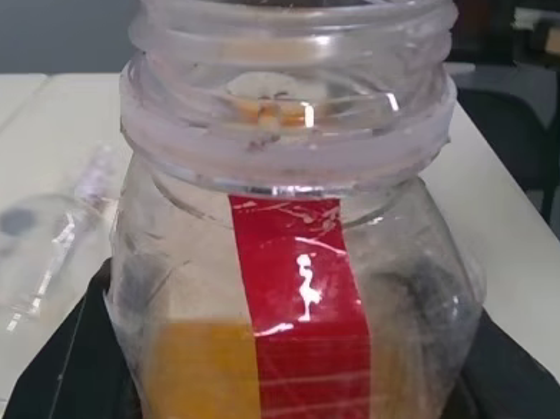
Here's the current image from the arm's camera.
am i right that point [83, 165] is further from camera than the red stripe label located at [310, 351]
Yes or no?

Yes.

